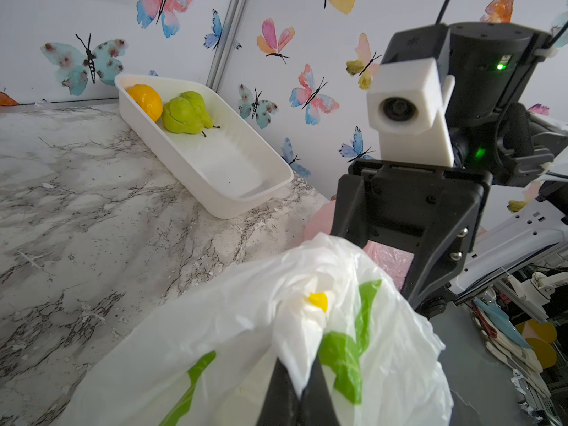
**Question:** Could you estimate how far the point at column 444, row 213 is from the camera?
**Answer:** 13.8 centimetres.

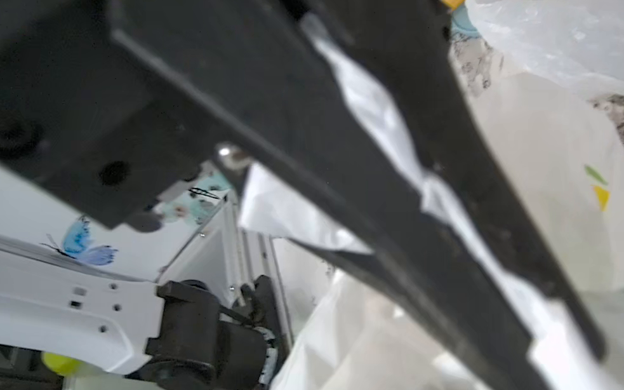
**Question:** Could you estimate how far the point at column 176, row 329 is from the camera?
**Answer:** 40.9 centimetres.

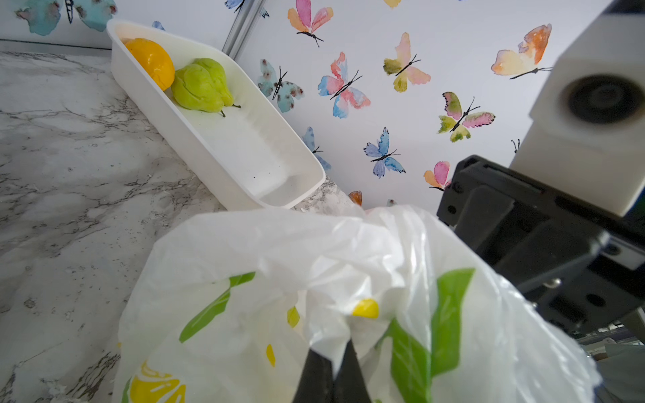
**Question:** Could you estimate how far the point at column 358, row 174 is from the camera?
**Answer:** 73.4 centimetres.

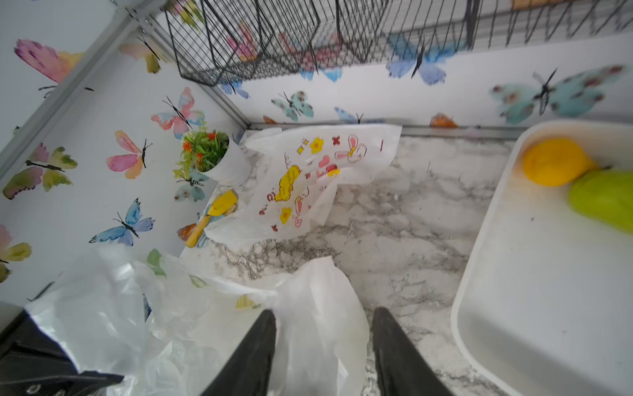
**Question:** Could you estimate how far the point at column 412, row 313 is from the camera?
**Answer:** 37.1 centimetres.

